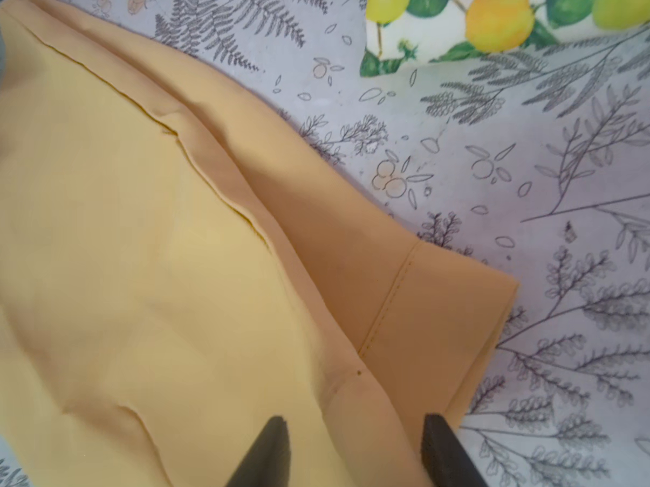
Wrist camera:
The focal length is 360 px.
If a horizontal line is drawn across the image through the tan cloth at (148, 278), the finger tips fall below it.
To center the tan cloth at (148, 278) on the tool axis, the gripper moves 118 millimeters left and 25 millimeters down.
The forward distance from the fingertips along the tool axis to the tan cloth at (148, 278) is 109 millimeters.
